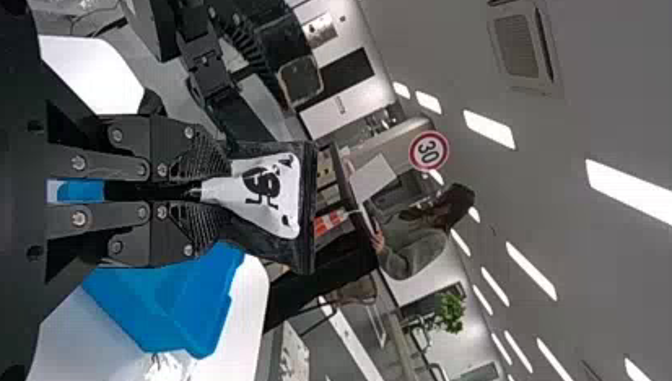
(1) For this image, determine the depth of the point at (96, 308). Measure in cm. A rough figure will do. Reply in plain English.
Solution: Relative to the camera, the point at (96, 308) sits at a depth of 38 centimetres.
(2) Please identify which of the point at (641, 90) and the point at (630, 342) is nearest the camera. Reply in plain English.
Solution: In the comparison between the point at (641, 90) and the point at (630, 342), the closer to the camera is the point at (641, 90).
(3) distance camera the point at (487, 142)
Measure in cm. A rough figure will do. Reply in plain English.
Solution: The point at (487, 142) appears at a camera distance of 442 centimetres.
